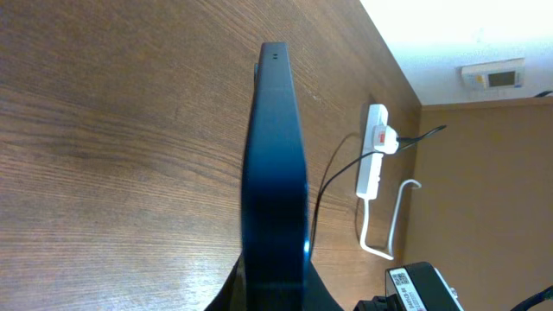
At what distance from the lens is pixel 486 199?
2.630ft

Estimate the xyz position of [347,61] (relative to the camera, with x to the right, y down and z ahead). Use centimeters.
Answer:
(13.5, -18.0, 53.4)

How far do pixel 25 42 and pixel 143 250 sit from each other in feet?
0.593

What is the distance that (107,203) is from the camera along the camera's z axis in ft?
0.747

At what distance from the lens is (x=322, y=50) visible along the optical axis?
46.5 centimetres

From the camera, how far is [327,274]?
20.16 inches

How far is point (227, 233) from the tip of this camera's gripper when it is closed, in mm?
245

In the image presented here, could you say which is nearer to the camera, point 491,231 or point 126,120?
point 126,120

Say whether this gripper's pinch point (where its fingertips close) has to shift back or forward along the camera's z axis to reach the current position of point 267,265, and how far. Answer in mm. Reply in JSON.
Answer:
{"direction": "back", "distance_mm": 44}

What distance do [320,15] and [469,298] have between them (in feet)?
2.742

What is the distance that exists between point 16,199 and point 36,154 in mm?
32

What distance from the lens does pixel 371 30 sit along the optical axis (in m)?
0.616

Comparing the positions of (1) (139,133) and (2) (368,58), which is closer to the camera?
(1) (139,133)

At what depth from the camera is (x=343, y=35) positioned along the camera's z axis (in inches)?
20.36

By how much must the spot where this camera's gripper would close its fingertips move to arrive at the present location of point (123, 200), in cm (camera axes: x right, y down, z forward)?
(-13.0, 0.4, 14.2)

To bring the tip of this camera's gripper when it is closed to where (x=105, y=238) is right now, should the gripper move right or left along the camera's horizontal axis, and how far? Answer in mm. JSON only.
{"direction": "left", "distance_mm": 139}

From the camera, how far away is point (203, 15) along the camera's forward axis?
0.288 metres

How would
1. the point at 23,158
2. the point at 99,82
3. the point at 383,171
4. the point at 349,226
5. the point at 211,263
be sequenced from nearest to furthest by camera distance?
the point at 23,158 → the point at 99,82 → the point at 211,263 → the point at 349,226 → the point at 383,171

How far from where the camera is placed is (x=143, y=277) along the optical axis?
252mm

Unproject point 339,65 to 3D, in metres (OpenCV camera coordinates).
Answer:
(0.112, -0.165, 0.508)

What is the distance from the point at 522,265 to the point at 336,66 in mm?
723

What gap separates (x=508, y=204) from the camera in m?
0.767

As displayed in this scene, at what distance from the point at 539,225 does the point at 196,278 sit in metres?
0.874

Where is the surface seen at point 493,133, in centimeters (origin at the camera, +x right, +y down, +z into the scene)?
(64.8, -6.8, 83.1)

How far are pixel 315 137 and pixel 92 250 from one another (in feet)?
1.102

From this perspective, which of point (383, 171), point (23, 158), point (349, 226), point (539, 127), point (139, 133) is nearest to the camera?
point (23, 158)

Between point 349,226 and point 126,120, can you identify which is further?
point 349,226
